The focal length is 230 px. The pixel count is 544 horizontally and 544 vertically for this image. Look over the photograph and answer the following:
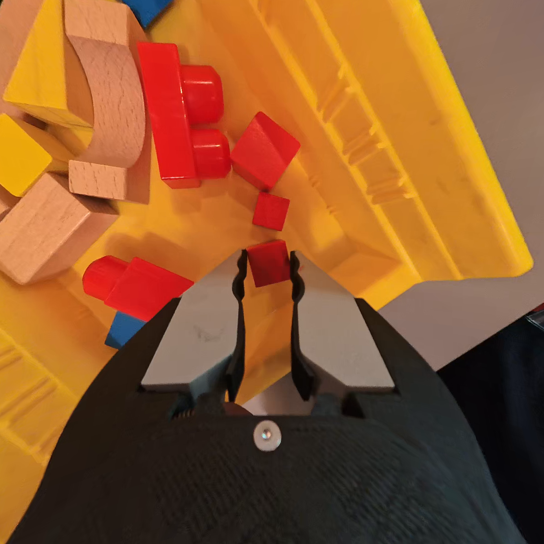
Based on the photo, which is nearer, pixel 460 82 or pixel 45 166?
pixel 45 166

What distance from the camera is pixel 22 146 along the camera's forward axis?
0.119 meters

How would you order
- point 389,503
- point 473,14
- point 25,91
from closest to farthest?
point 389,503 < point 25,91 < point 473,14

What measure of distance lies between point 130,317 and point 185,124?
0.124 metres

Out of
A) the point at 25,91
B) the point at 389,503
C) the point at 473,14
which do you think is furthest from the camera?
the point at 473,14

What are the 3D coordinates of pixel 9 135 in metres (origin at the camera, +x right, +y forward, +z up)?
(-0.133, 0.117, 0.069)

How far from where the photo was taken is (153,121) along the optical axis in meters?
0.119

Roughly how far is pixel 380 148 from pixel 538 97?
0.594 ft

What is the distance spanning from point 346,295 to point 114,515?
0.285 ft

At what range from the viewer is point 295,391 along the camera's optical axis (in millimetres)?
199

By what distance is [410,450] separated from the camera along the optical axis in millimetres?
48

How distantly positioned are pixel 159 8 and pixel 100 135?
0.074 metres

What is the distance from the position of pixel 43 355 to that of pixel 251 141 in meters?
0.164

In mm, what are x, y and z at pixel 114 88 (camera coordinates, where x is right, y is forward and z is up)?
(-88, 130, 103)

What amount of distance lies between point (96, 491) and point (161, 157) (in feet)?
0.432

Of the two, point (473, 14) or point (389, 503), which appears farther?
point (473, 14)

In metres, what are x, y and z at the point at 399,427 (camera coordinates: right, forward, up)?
(0.030, 0.055, -0.037)

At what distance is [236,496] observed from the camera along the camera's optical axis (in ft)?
0.136

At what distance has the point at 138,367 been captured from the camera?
0.221 feet

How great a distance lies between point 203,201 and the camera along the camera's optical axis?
6.30 inches

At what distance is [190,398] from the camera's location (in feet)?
0.207

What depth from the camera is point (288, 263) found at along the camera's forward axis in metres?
0.145

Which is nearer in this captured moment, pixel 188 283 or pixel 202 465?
pixel 202 465
